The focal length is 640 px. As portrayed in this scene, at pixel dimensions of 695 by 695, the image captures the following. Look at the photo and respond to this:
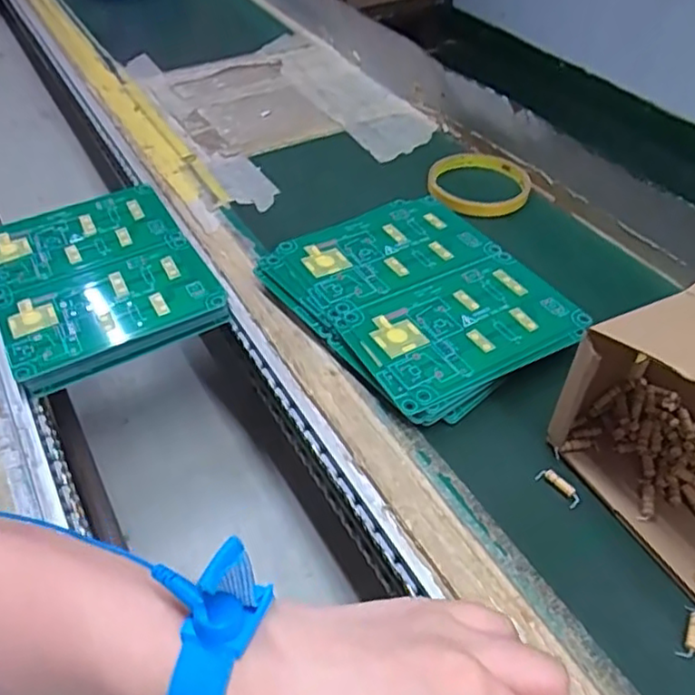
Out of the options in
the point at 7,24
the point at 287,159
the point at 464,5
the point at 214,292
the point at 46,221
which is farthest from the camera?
the point at 464,5

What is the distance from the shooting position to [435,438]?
1.180 feet

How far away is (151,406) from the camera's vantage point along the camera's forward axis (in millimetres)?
556

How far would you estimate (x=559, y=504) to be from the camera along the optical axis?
33.1cm

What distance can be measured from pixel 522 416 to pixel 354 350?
10.5cm

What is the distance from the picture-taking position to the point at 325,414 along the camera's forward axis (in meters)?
0.374

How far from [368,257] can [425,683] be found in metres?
0.286

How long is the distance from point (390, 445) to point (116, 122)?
1.521ft

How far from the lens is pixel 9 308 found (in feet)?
1.418

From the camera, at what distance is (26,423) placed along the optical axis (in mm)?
377

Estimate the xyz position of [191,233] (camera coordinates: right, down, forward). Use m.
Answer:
(-0.120, -0.088, 0.495)

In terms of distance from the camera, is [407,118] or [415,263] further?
[407,118]

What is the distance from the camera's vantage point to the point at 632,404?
0.345 m

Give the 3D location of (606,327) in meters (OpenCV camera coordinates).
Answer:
(0.121, -0.009, 0.299)

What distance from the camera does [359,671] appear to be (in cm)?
21.5

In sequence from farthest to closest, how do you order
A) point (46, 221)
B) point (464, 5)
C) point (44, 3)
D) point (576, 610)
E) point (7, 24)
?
point (464, 5)
point (7, 24)
point (44, 3)
point (46, 221)
point (576, 610)

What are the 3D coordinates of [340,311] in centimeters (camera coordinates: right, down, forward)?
(-0.4, -2.2, 39.9)

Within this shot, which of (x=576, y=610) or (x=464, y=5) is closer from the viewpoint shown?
(x=576, y=610)

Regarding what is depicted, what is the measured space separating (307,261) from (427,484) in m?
0.174

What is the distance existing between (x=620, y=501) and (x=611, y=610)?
0.187 ft

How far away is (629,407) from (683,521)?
0.062 meters

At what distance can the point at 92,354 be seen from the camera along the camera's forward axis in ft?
1.321

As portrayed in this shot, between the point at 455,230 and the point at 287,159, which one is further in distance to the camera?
the point at 287,159
